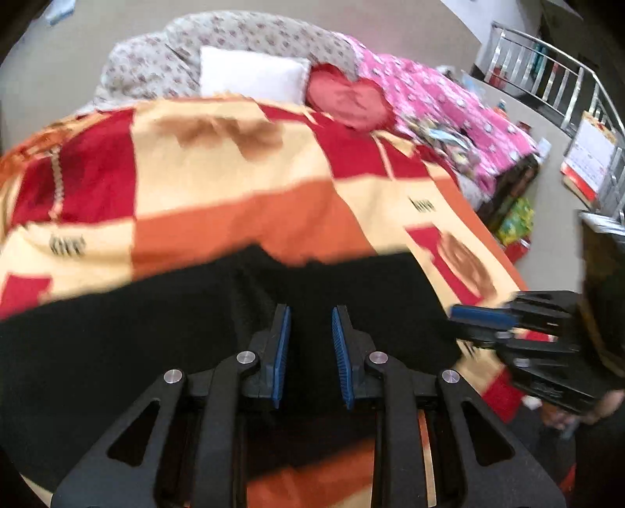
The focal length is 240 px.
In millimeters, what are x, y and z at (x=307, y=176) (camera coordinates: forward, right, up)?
(299, -3, 102)

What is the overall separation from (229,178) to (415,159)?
0.374 meters

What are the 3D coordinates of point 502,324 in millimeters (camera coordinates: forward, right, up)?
(131, 144, -51)

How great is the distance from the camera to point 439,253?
311 mm

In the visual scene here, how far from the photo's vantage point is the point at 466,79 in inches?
43.81

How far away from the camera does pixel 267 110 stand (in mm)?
428

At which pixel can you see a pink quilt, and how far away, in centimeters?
(441,106), 88.8 centimeters

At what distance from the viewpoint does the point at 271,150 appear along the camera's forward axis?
29.5 cm

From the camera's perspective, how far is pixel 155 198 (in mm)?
226

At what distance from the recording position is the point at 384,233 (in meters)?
0.301

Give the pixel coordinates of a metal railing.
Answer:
[555, 78]

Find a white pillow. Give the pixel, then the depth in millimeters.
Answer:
[252, 74], 627 millimeters

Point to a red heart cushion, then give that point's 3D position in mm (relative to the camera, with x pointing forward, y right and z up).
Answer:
(348,98), at (797, 154, 623)

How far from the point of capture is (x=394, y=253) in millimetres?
220

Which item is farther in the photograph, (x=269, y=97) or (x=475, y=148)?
(x=475, y=148)

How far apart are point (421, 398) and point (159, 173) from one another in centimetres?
31.1

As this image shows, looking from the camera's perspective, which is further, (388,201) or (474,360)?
(388,201)

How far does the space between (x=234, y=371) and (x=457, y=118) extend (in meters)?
1.268

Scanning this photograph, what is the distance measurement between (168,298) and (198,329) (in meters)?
0.033

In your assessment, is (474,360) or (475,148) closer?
(474,360)

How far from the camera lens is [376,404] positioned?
0.064 meters
